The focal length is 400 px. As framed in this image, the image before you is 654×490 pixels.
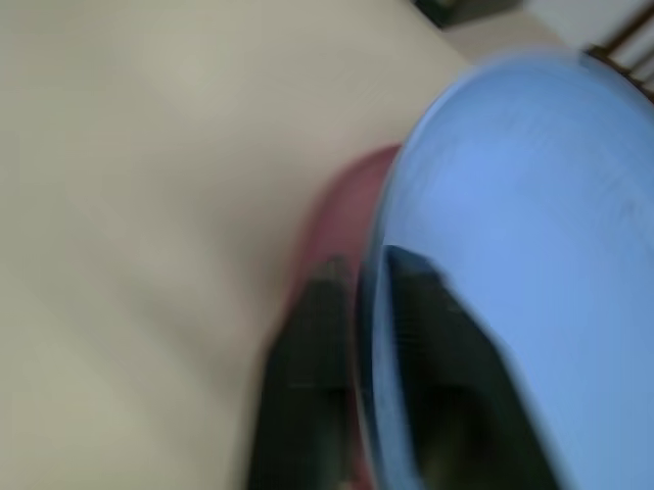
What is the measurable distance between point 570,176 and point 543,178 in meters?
0.017

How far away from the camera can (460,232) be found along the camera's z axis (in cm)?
13.6

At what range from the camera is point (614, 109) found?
0.170m

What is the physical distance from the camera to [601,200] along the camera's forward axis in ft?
0.569

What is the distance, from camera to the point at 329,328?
2.75 inches

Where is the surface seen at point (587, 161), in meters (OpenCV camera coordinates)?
(0.113, -0.035, 0.170)

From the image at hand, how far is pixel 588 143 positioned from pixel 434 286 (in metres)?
0.140

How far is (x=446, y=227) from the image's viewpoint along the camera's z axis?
0.435 feet

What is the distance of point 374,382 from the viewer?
0.257ft

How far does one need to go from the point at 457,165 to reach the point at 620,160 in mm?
95

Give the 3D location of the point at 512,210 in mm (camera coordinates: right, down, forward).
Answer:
(72, -13, 151)

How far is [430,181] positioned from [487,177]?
0.097 ft

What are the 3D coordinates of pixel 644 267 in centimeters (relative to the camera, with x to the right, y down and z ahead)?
(14.3, 1.0, 17.6)

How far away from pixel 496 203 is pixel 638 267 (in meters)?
0.084

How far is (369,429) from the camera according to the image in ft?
0.248

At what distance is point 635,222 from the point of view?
0.179 meters

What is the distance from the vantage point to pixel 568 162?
0.166m
